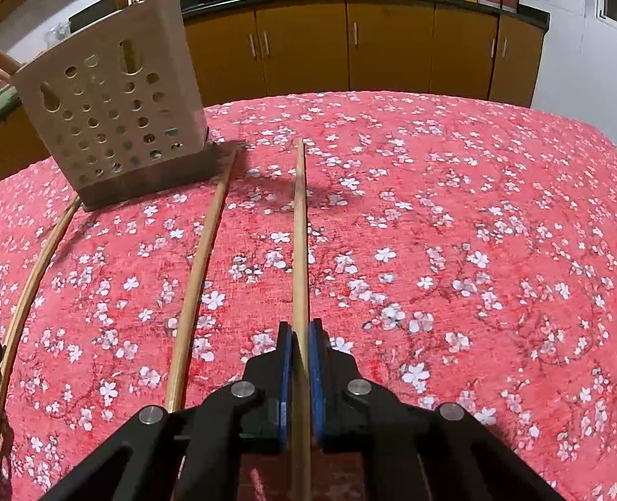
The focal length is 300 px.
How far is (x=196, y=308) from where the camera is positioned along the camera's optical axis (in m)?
0.144

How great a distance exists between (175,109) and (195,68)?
121.1 centimetres

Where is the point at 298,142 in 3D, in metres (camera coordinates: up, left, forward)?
(0.092, 0.009, 0.243)

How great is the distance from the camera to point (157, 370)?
12.2 centimetres

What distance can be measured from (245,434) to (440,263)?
130mm

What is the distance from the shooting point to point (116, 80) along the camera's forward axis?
0.465 feet

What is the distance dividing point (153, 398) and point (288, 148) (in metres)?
0.206

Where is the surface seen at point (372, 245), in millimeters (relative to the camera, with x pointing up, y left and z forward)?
(3, -36, 164)

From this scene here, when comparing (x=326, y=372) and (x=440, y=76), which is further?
(x=440, y=76)

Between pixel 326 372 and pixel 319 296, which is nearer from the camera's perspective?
pixel 326 372

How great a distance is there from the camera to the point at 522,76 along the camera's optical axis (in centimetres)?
115.1

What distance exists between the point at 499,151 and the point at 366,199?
162mm

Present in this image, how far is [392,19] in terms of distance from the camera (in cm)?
98.2

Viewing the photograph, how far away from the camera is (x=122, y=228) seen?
0.191 metres

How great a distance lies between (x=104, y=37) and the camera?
4.51 inches

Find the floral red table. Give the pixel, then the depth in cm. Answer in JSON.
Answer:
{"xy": [495, 232], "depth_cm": 16.4}

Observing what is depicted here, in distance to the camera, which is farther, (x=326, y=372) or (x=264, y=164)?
(x=264, y=164)

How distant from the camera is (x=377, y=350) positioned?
0.124 metres
